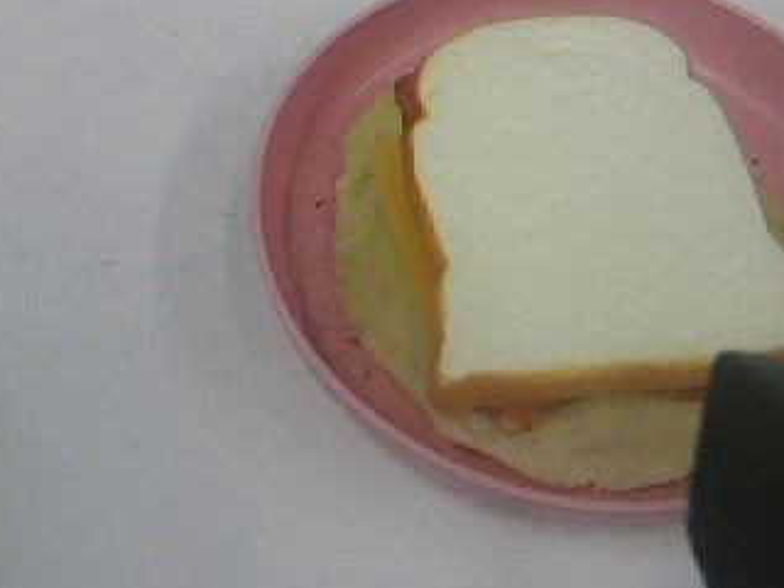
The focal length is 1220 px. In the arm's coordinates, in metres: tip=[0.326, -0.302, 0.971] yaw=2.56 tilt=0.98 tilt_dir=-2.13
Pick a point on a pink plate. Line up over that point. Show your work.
Pink plate: at (309, 246)
Spot straight below the gripper: below the picture
Error right in the picture ≈ -0.010 m
Error up in the picture ≈ 0.161 m
Picture right, in the arm's axes = (cos(yaw), sin(yaw)) = (cos(2.56), sin(2.56)) = (-0.836, 0.549)
Picture up, in the arm's axes = (-sin(yaw), cos(yaw)) = (-0.549, -0.836)
Move = error right × picture right + error up × picture up = -0.010 × (-0.836, 0.549) + 0.161 × (-0.549, -0.836) = (-0.080, -0.140) m
Target = tip + move = (0.326, -0.302) + (-0.080, -0.140) = (0.246, -0.442) m
Distance to move = √((-0.080)² + (-0.140)²) = 0.161 m
Lined up to begin with (within 0.02 m)? 0.161 ≥ 0.02, so no
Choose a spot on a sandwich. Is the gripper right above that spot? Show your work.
Sandwich: at (594, 211)
Spot straight below the gripper: below the picture
Error right in the picture ≈ 0.076 m
Error up in the picture ≈ 0.143 m
Picture right, in the arm's axes = (cos(yaw), sin(yaw)) = (cos(2.56), sin(2.56)) = (-0.836, 0.549)
Picture up, in the arm's axes = (-sin(yaw), cos(yaw)) = (-0.549, -0.836)
Move = error right × picture right + error up × picture up = 0.076 × (-0.836, 0.549) + 0.143 × (-0.549, -0.836) = (-0.142, -0.078) m
Target = tip + move = (0.326, -0.302) + (-0.142, -0.078) = (0.184, -0.380) m
Distance to move = √((-0.142)² + (-0.078)²) = 0.162 m
Lined up (within 0.02 m)? 0.162 ≥ 0.02, so no
